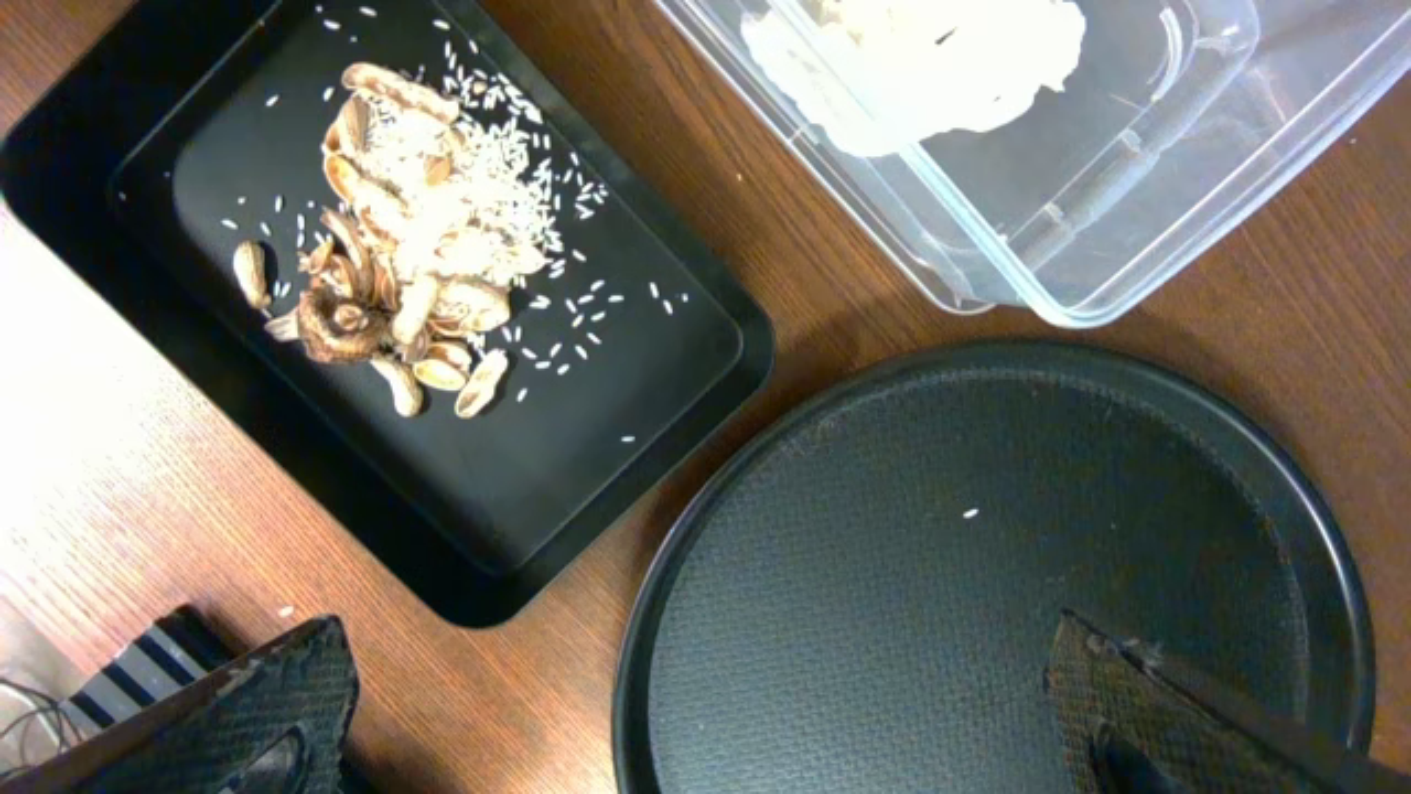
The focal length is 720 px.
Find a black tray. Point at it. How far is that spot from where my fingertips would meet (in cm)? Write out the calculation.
Where the fingertips would meet: pixel (700, 651), depth ≈ 9.5 cm
Black tray: pixel (155, 140), depth ≈ 31.2 cm
Ahead = object depth - fingertip depth = 31.2 - 9.5 = 21.7 cm
Right of the fingertips ≈ -24.2 cm
Down from the fingertips ≈ -14.7 cm
Total distance = sqrt(ahead^2 + right^2 + down^2) = sqrt(21.7^2 + (-24.2)^2 + (-14.7)^2) = 35.7 cm
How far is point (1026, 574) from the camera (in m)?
0.349
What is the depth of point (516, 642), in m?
0.347
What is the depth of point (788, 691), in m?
0.351
